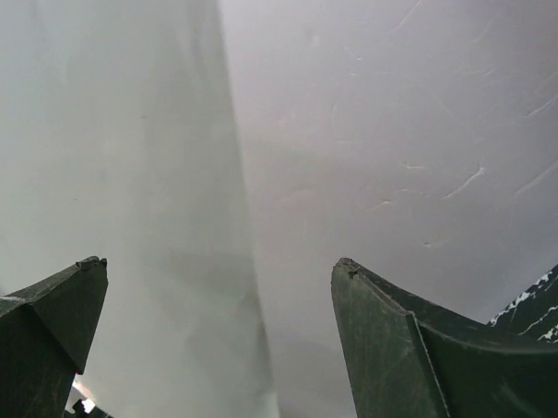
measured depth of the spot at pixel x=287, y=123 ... 0.580 metres
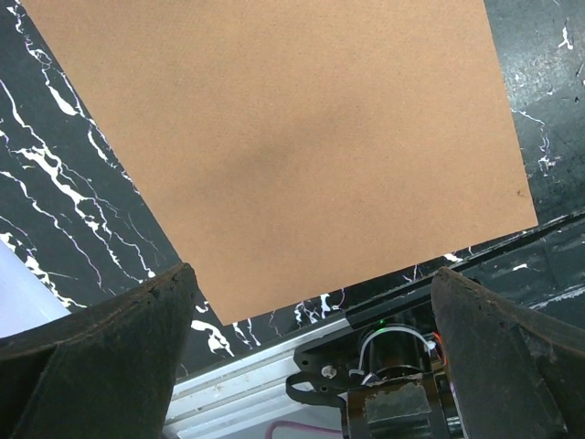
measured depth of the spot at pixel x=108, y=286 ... 0.404 metres
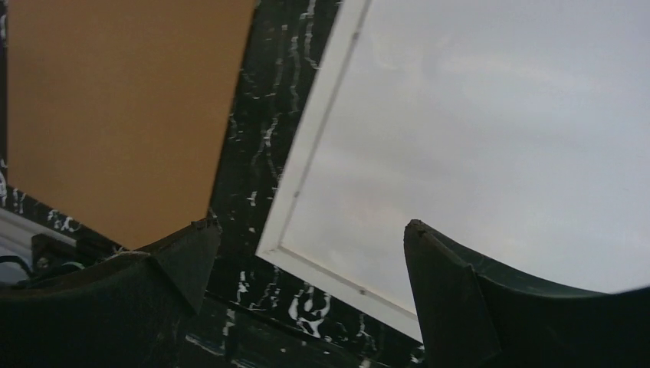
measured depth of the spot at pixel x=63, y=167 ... 0.415 metres
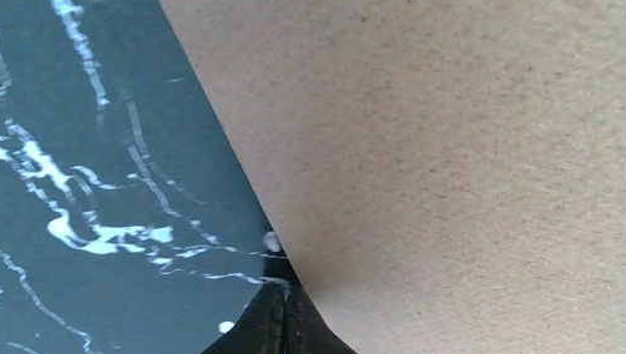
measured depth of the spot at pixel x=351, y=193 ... 0.117 metres
